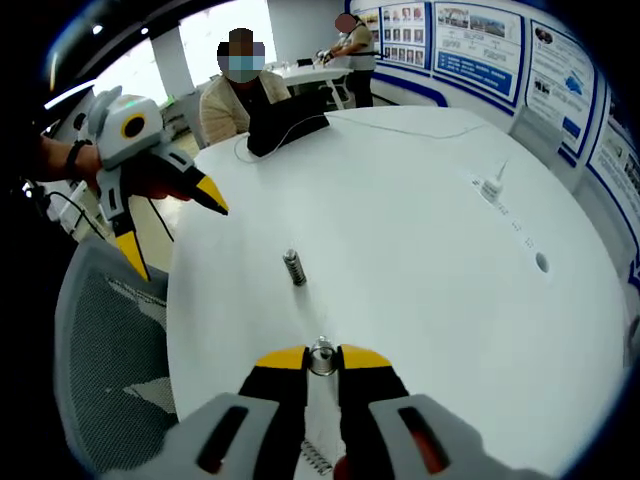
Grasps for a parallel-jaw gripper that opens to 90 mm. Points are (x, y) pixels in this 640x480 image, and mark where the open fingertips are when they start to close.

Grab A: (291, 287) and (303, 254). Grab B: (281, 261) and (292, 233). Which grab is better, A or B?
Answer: A

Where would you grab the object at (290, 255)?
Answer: [[287, 291], [304, 250]]

